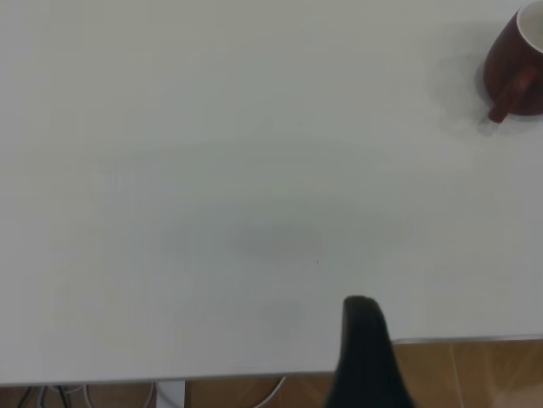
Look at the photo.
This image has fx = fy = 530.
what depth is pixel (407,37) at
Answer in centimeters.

59.7 centimeters.

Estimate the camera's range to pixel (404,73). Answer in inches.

22.7 inches.

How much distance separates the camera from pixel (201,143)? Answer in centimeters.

53.8 centimeters.

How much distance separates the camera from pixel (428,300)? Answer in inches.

18.5 inches.

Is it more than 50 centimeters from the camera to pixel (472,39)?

Yes.

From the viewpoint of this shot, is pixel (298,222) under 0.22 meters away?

No.

